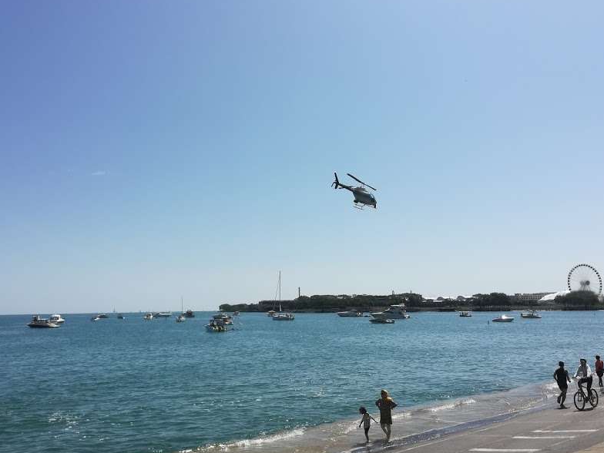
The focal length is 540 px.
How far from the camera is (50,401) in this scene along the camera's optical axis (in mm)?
38403

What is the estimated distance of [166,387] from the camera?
44357 mm

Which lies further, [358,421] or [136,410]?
[136,410]

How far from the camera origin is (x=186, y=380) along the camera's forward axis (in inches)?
1885

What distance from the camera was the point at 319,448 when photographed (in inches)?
851

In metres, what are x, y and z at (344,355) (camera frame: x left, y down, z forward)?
(-5.48, 16.67, 71.14)

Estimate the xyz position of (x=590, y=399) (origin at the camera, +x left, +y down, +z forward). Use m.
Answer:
(-13.86, 8.30, 26.93)

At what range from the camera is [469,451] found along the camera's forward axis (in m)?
18.1

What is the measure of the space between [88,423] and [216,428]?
25.7 ft

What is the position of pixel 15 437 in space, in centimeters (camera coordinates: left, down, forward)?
(1460, 1073, 2750)

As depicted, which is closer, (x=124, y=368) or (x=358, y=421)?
(x=358, y=421)

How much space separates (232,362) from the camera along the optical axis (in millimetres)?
64243

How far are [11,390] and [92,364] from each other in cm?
2044

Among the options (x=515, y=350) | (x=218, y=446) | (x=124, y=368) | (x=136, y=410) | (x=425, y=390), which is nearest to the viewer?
(x=218, y=446)

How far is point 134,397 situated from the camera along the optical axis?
39422 mm

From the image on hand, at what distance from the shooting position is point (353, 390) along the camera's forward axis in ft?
133

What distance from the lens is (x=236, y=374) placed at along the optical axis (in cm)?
5241

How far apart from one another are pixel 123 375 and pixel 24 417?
20.5 metres

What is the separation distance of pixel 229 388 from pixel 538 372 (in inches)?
1145

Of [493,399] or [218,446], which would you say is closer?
[218,446]

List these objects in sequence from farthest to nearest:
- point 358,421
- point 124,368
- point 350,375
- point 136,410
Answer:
point 124,368 → point 350,375 → point 136,410 → point 358,421

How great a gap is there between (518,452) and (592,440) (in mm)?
2837

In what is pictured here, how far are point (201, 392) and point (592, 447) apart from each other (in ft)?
100
